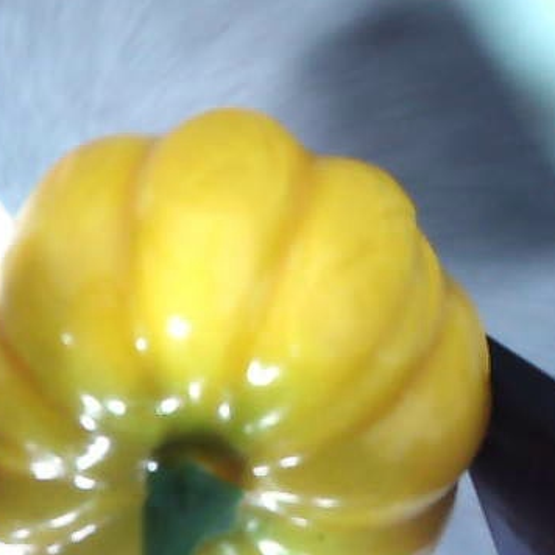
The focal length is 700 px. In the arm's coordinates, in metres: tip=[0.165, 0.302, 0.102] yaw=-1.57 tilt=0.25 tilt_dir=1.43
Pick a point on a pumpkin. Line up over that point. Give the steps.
Pumpkin: at (222, 325)
Where the gripper would land: (222, 349)
Offset right in the picture ~ 0.008 m
Offset up in the picture ~ 0.028 m
Picture right, in the arm's axes = (cos(yaw), sin(yaw)) = (cos(-1.57), sin(-1.57)) = (0.001, -1.000)
Picture up, in the arm's axes = (-sin(yaw), cos(yaw)) = (1.000, 0.001)
Move = offset right * picture right + offset up * picture up = 0.008 * (0.001, -1.000) + 0.028 * (1.000, 0.001) = (0.028, -0.008) m
Target = tip + move = (0.165, 0.302) + (0.028, -0.008) = (0.193, 0.294) m
Length of the move = sqrt(0.028**2 + (-0.008)**2) = 0.029 m
Lined up before moving (within 0.02 m)? 0.029 >= 0.02, so no
